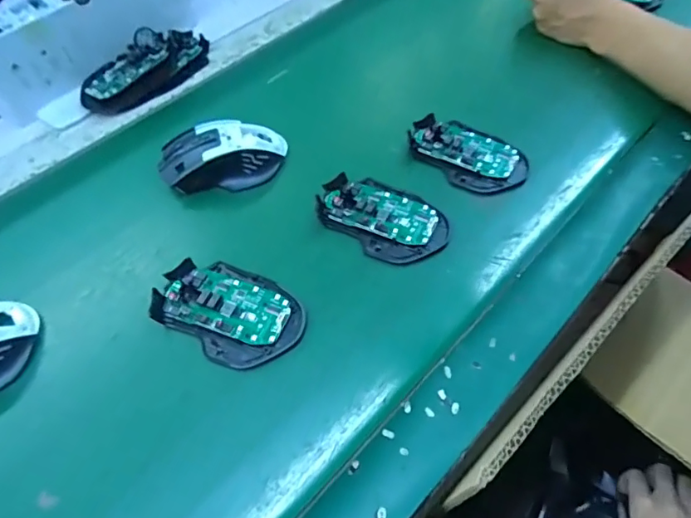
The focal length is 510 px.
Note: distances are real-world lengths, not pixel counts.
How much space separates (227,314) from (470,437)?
0.197m

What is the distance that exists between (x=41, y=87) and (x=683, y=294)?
2.237 ft

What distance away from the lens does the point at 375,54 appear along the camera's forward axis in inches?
23.52

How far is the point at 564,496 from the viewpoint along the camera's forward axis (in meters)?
0.537

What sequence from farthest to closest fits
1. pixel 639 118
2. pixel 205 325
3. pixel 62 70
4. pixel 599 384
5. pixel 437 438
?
pixel 62 70, pixel 639 118, pixel 599 384, pixel 205 325, pixel 437 438

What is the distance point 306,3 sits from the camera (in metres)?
0.656

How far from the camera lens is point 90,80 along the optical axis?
556mm

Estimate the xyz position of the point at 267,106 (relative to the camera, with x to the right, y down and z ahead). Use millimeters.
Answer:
(-81, -160, 540)

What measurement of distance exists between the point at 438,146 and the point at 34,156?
1.301 feet

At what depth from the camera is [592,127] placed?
510 mm

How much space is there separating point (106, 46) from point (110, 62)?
0.070ft

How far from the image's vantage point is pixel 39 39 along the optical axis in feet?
1.699

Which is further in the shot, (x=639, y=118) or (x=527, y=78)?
(x=527, y=78)

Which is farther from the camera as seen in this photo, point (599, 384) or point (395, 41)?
point (395, 41)

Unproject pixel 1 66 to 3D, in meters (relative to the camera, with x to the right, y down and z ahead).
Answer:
(-0.325, -0.182, 0.501)

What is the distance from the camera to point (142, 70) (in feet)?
1.826

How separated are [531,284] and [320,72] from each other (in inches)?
13.77

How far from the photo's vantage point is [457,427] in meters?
0.338

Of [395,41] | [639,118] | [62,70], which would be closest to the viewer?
[639,118]

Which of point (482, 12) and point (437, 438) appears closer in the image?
point (437, 438)

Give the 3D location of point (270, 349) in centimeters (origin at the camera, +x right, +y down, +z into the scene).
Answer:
(-5.4, 6.6, 37.6)

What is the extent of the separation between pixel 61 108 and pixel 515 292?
0.492 m

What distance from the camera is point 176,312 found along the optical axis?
0.385m
